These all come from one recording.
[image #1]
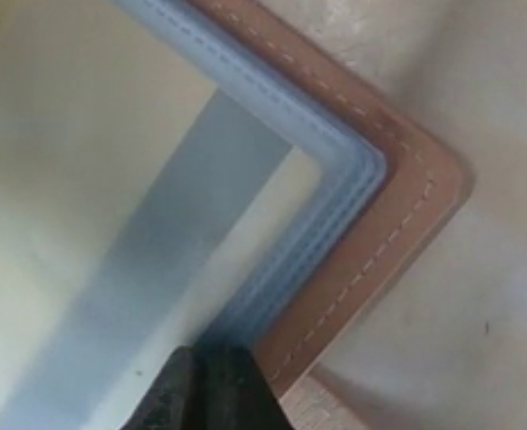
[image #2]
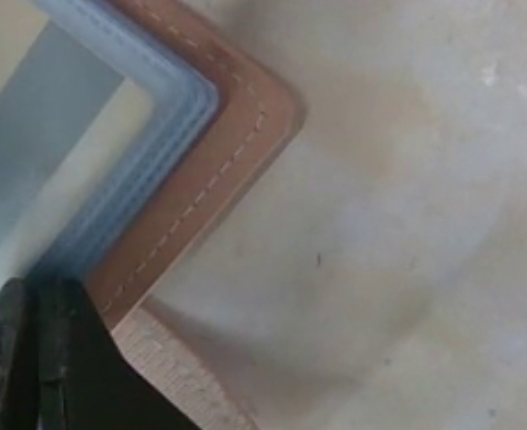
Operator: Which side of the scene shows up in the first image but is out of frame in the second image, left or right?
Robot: left
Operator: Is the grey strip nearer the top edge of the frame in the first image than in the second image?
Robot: no
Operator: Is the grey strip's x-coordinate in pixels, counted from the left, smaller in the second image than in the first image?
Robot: yes
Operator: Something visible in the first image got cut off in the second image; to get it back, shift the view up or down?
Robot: up
